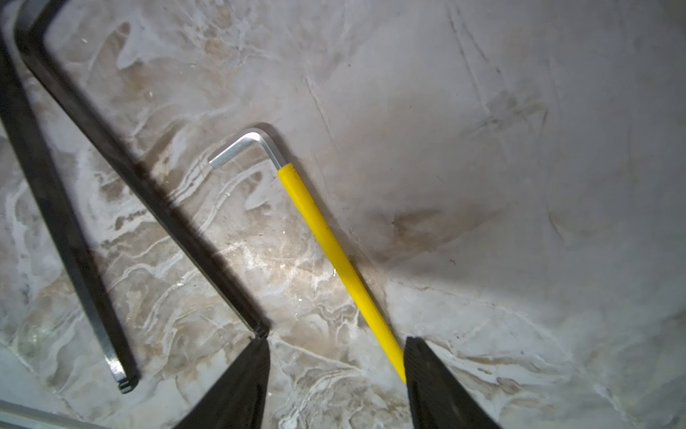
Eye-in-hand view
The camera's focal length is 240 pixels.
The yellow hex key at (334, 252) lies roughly 4.9 cm from the fingertips.
